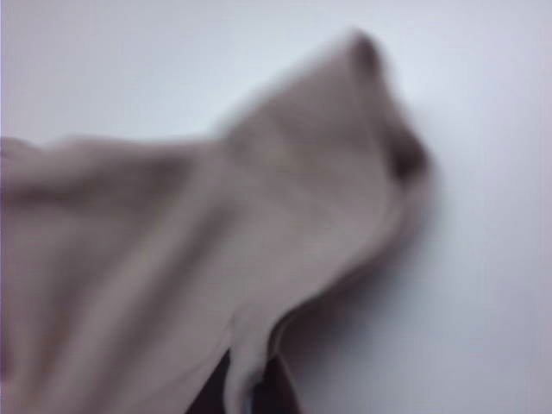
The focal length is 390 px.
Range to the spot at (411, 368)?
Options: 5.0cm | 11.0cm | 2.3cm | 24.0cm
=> 11.0cm
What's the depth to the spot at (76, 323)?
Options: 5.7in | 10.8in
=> 5.7in
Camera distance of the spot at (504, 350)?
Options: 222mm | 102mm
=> 102mm
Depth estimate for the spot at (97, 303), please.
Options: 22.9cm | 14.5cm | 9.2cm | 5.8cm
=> 14.5cm
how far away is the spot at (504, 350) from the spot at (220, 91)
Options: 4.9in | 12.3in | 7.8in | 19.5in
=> 4.9in
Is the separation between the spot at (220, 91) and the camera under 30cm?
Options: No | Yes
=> Yes
